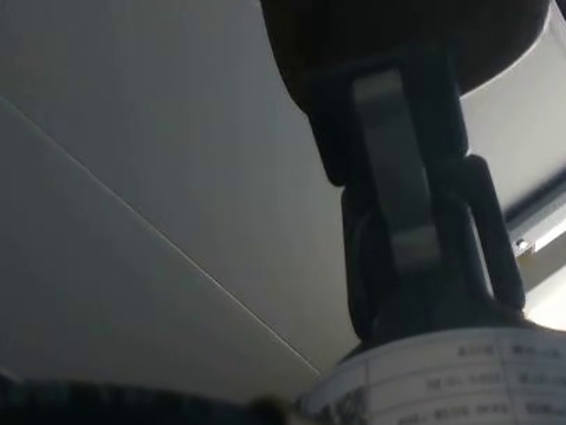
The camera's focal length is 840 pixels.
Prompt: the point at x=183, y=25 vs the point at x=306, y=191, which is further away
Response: point at x=306, y=191

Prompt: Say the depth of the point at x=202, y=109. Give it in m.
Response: 1.51

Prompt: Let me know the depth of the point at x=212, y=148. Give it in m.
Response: 1.57

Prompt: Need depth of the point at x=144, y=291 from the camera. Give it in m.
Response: 1.72

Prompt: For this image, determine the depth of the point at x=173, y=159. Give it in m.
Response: 1.56

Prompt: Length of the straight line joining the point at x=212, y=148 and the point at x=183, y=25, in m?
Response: 0.25

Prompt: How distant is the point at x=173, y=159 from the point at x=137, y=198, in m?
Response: 0.10

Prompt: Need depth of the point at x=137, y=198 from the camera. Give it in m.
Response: 1.58

